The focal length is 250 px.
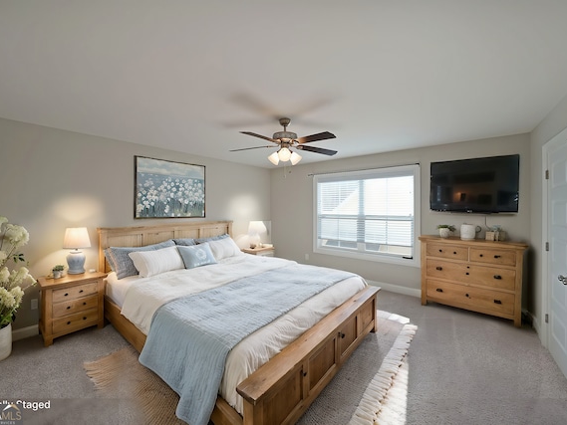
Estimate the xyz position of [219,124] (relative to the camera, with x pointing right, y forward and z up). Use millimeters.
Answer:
(-726, 2867, 992)

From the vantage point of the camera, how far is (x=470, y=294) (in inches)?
135

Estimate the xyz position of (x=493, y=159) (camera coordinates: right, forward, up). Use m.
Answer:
(2.83, 3.51, 0.71)

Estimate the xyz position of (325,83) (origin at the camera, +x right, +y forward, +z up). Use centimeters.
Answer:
(32, 196, 99)

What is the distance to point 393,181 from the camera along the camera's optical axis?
14.5 feet

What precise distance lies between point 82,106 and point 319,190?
3964 millimetres

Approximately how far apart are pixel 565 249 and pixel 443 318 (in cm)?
159

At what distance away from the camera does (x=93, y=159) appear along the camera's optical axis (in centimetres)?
326

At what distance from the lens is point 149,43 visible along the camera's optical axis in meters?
1.47

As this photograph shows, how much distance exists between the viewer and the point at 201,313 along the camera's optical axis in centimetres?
206

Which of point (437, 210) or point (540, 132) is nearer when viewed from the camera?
point (540, 132)

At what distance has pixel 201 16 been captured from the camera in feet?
4.19

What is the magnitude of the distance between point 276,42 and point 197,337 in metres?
1.98

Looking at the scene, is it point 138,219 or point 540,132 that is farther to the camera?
point 138,219

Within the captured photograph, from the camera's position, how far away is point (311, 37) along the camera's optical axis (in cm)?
145

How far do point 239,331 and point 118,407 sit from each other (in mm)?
1105

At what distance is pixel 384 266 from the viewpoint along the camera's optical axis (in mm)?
4538

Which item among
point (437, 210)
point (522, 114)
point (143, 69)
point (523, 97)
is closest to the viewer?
point (143, 69)

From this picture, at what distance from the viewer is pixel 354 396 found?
199cm

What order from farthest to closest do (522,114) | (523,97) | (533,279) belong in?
(533,279) → (522,114) → (523,97)

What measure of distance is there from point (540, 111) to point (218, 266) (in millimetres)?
3992

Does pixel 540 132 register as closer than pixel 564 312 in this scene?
No

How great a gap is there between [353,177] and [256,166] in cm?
206
